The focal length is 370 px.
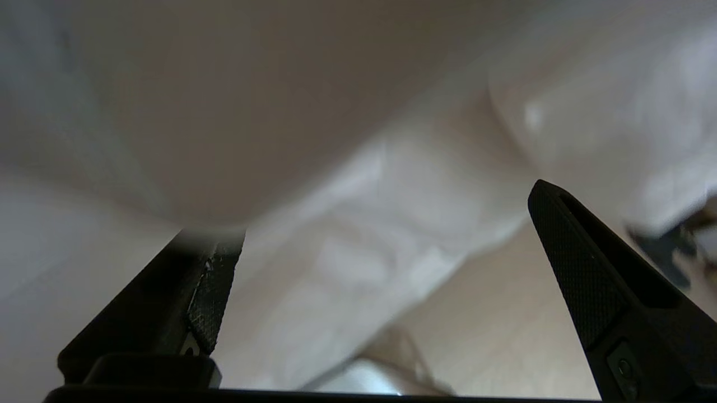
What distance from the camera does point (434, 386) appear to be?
0.481 m

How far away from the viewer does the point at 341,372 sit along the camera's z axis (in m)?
0.439

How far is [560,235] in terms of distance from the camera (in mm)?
105

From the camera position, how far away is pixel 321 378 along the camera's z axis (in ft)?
1.330
